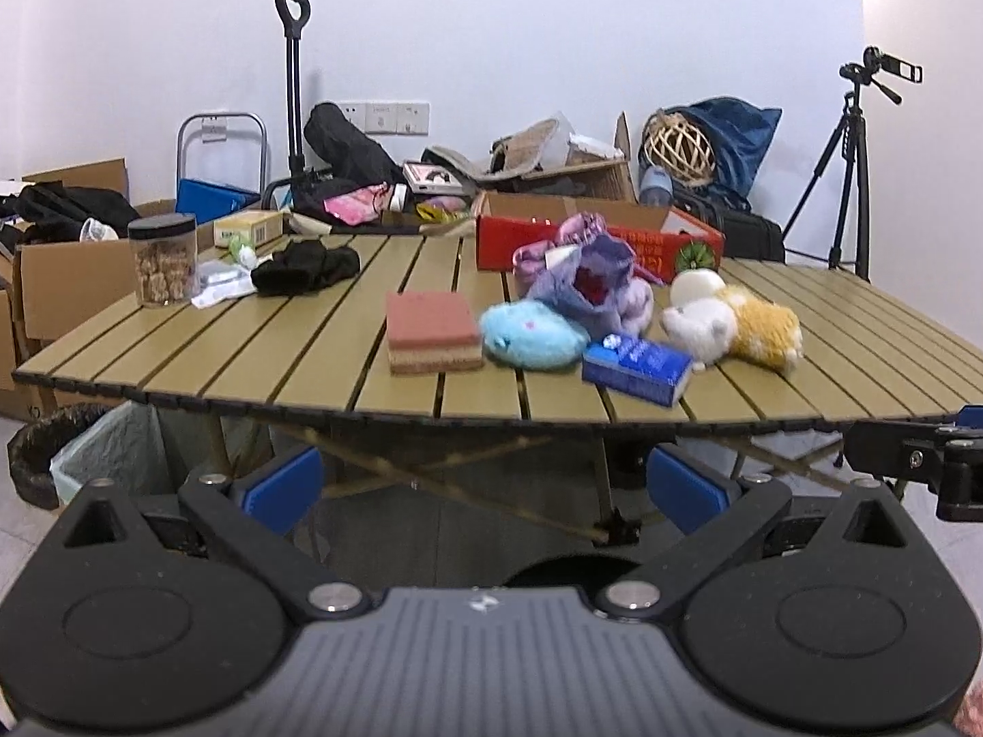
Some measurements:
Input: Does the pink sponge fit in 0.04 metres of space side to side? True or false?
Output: false
